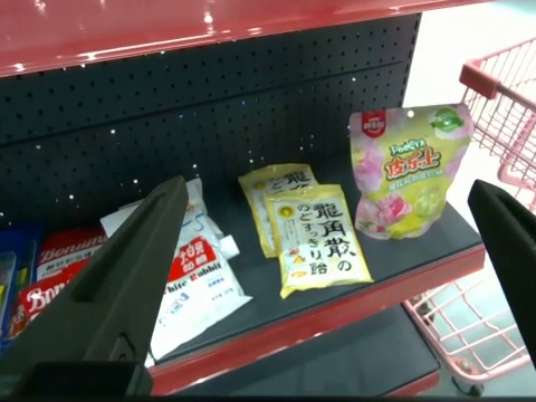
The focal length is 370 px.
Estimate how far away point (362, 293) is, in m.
0.525
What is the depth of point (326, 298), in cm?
51.0
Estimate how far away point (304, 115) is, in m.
0.649
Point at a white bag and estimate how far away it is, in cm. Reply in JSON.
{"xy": [188, 284], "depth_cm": 49.1}
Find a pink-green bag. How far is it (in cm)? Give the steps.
Position in the image: (410, 168)
Edge pixels: (353, 175), (458, 169)
Apparent size = sqrt((458 - 353)^2 + (175 - 169)^2) = 105 px
Real size: about 15.7 cm
Distance = focal length * real size / apparent size = 370 * 15.7 / 105 = 55.3 cm
